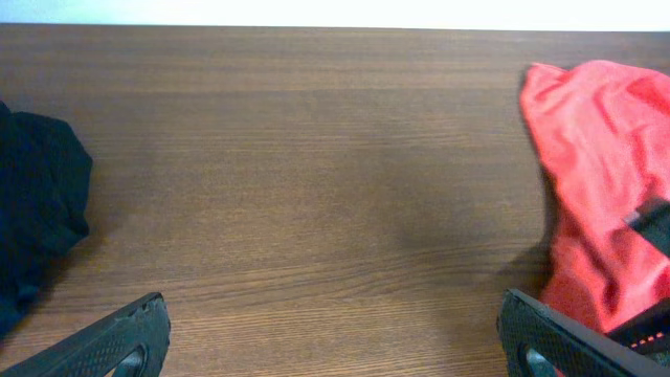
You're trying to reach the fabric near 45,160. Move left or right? left
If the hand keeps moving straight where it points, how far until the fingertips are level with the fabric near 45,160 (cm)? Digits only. 21.0
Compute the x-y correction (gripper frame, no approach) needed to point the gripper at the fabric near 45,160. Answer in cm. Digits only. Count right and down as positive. [-26.1, 3.7]
